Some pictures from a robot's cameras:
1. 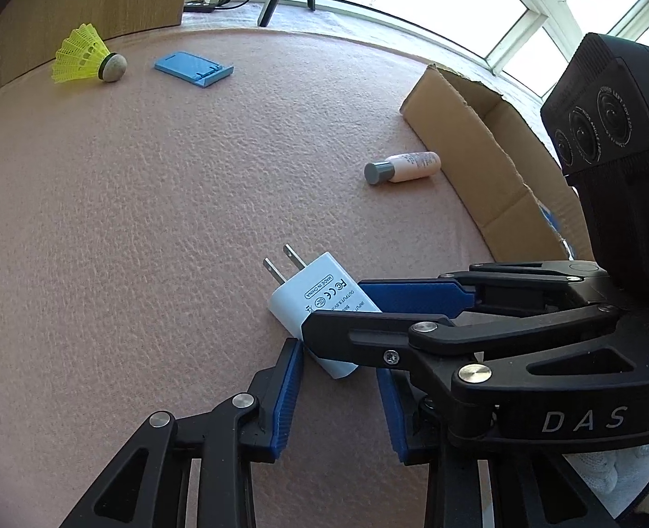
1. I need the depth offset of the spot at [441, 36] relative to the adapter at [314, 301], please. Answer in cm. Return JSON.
{"result_cm": 45.4}
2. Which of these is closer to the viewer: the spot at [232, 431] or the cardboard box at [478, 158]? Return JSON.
{"result": "spot at [232, 431]"}
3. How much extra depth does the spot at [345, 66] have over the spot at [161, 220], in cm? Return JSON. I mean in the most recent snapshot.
{"result_cm": 14.1}
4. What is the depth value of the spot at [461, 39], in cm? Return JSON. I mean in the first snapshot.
{"result_cm": 59.3}
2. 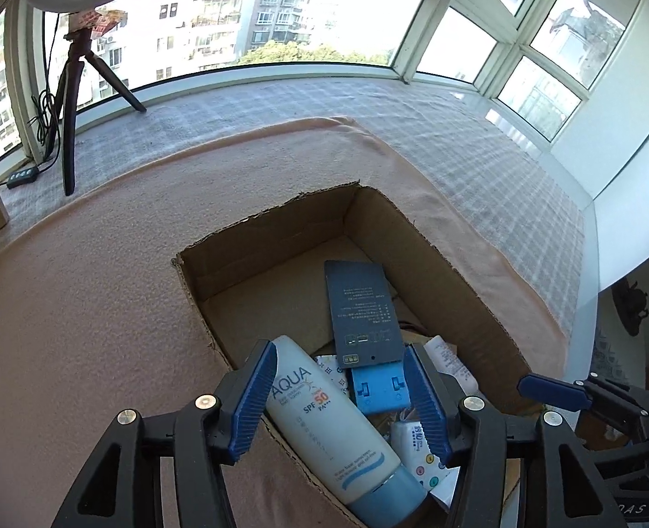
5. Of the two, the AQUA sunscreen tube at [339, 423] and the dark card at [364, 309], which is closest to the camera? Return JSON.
{"result": "AQUA sunscreen tube"}
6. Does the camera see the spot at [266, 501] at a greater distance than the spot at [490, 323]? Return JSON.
{"result": false}
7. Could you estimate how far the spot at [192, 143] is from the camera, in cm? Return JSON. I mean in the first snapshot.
{"result_cm": 16.1}
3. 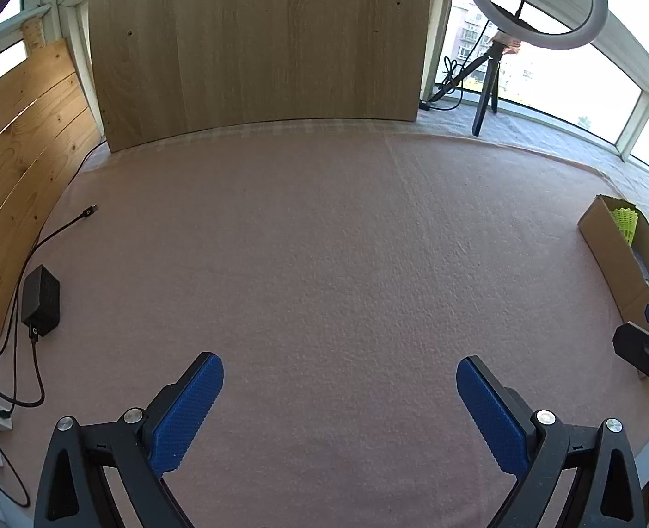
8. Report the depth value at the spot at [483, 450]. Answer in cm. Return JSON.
{"result_cm": 15.3}
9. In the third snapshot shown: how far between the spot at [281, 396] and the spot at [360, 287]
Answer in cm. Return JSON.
{"result_cm": 10.9}
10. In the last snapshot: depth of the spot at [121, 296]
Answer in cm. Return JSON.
{"result_cm": 22.5}
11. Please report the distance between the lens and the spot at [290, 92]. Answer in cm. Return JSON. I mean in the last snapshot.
{"result_cm": 37.6}
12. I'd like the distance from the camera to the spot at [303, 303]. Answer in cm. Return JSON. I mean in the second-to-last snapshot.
{"result_cm": 22.4}
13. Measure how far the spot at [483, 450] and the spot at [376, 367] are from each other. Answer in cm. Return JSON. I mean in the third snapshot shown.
{"result_cm": 11.0}
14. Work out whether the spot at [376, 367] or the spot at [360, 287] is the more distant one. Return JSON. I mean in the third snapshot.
{"result": "spot at [360, 287]"}
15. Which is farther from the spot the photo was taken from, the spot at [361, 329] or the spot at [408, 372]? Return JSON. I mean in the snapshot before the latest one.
{"result": "spot at [361, 329]"}
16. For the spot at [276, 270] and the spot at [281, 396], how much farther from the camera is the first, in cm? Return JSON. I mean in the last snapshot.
{"result_cm": 6.1}
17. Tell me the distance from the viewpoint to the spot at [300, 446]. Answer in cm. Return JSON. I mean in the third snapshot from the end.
{"result_cm": 11.0}
